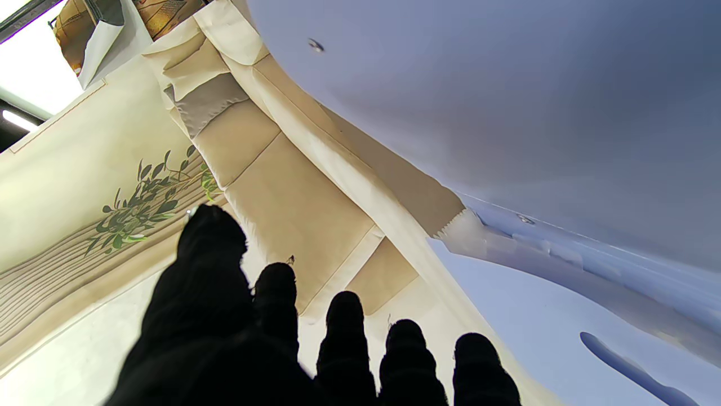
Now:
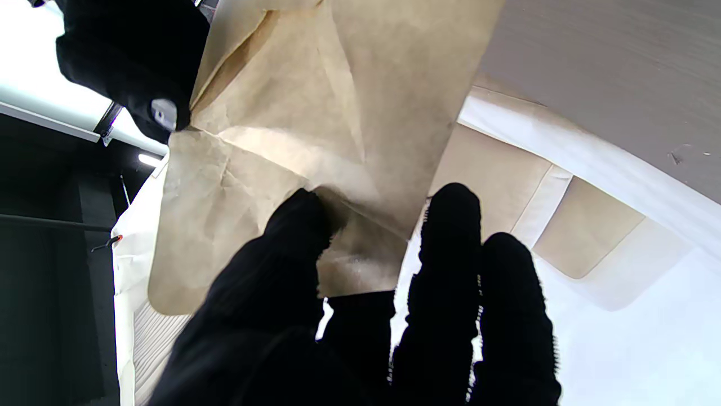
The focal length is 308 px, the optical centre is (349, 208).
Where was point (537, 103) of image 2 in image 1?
[377, 174]
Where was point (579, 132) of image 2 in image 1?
[397, 204]
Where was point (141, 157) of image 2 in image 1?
[6, 114]
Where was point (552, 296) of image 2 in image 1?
hidden
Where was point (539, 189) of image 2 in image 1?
[361, 242]
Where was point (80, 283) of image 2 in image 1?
out of view
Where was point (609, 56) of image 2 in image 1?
[398, 164]
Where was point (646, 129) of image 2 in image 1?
[423, 215]
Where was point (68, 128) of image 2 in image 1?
out of view
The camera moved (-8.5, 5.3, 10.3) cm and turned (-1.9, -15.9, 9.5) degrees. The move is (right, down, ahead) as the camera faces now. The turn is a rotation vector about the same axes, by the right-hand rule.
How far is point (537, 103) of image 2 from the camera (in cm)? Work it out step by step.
Match in image 1: (377, 174)
Lens distortion: small
Without the rotation = (377, 174) rotated by (1.9, 15.9, -9.5) degrees = (460, 149)
Parallax in x = 460 − 537 = -77 px
Pixels from centre = 460 − 349 = 111 px
Depth = (focal length × move right − pixels from centre × move ahead) / parallax = (308 × (-8.5) − 111 × 10.3) / (-77) = (-2618 − 1143.3) / (-77) = -3761.3 / (-77) = 48.8 cm
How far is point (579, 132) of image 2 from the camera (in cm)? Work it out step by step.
Match in image 1: (397, 204)
Lens distortion: small
Without the rotation = (397, 204) rotated by (1.9, 15.9, -9.5) degrees = (488, 177)
Parallax in x = 488 − 579 = -91 px
Pixels from centre = 488 − 349 = 139 px
Depth = (focal length × move right − pixels from centre × move ahead) / parallax = (308 × (-8.5) − 139 × 10.3) / (-91) = (-2618 − 1431.7) / (-91) = -4049.7 / (-91) = 44.5 cm
